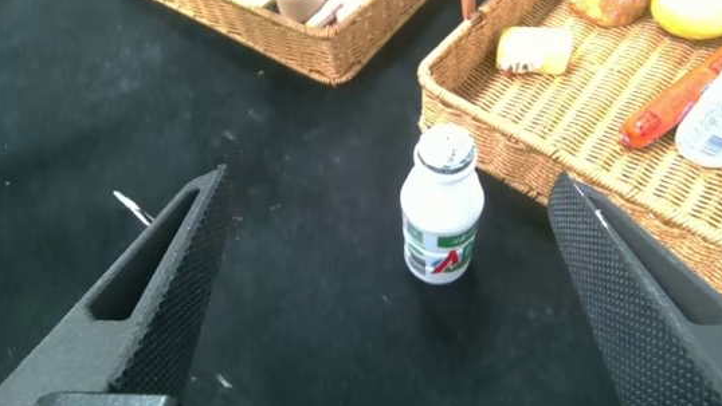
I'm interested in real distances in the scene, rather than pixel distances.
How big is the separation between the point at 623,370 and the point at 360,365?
0.820ft

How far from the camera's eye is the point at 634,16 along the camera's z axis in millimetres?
427

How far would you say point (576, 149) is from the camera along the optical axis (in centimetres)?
37.8

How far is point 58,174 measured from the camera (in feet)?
1.476

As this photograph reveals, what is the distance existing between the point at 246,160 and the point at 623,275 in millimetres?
380

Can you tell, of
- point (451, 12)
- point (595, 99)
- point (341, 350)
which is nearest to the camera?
point (341, 350)

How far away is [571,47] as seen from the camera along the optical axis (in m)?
0.435

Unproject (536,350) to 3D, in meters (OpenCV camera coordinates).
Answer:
(0.124, 0.105, 0.307)

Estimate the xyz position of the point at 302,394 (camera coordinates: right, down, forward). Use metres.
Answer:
(-0.042, 0.139, 0.315)

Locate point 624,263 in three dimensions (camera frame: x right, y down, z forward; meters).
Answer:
(0.056, 0.013, 0.092)

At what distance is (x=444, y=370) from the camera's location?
12.20 inches

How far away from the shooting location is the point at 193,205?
10.8 centimetres

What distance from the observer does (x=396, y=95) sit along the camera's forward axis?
0.443 meters

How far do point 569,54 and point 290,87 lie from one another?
0.277 metres

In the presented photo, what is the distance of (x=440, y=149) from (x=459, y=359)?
165 millimetres

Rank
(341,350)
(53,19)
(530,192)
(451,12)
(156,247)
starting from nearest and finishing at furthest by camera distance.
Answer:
(156,247) < (341,350) < (530,192) < (451,12) < (53,19)

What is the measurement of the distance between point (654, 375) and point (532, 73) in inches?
15.58

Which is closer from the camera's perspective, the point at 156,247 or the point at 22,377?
the point at 22,377

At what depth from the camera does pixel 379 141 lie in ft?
1.370

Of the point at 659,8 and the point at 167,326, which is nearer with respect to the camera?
the point at 167,326

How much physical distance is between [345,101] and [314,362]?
0.844 ft

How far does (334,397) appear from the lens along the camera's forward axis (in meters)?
0.311

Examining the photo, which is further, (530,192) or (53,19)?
(53,19)
